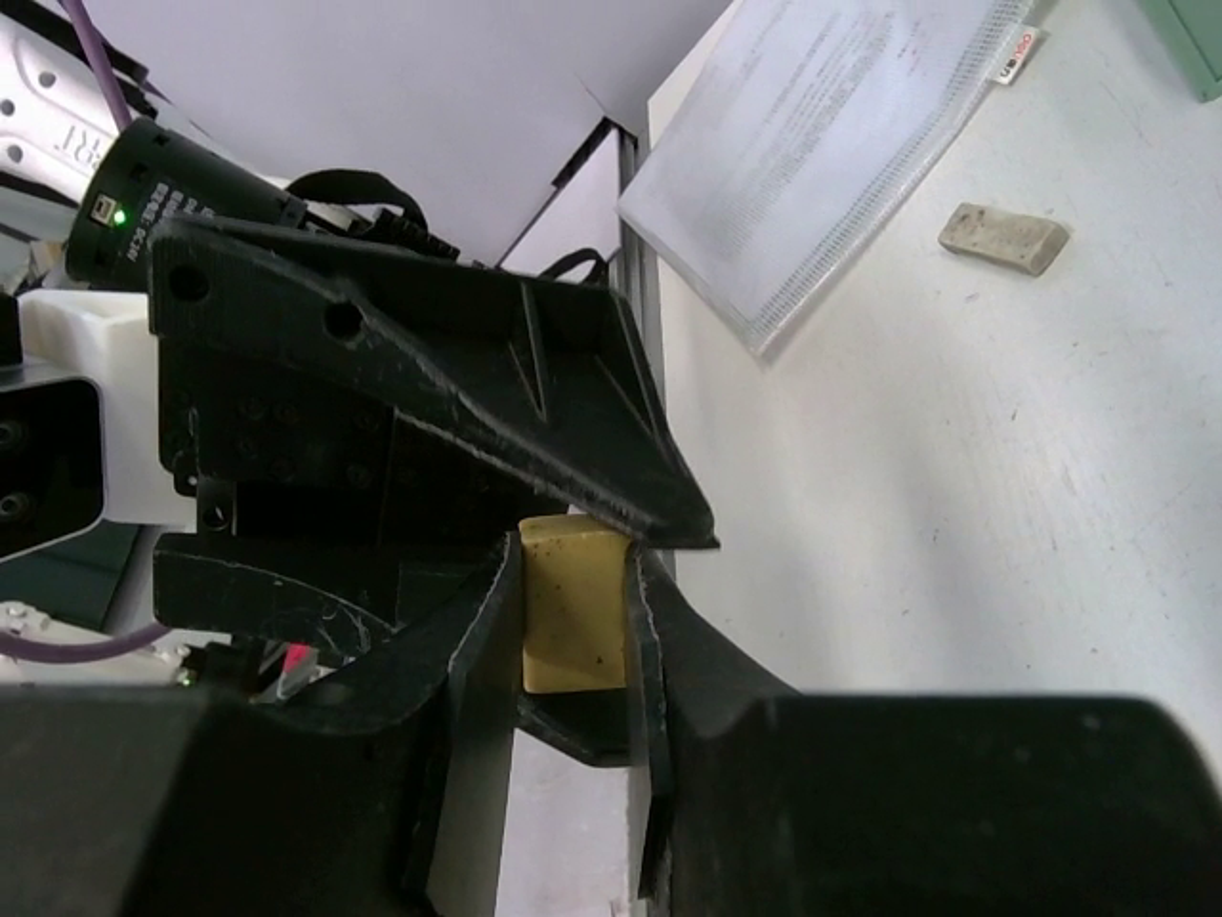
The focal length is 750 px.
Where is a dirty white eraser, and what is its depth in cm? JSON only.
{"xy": [1012, 239], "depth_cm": 31.5}
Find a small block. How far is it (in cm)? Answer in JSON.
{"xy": [575, 554], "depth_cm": 13.7}
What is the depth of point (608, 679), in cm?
14.5
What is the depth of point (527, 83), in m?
0.736
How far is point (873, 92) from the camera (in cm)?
44.1
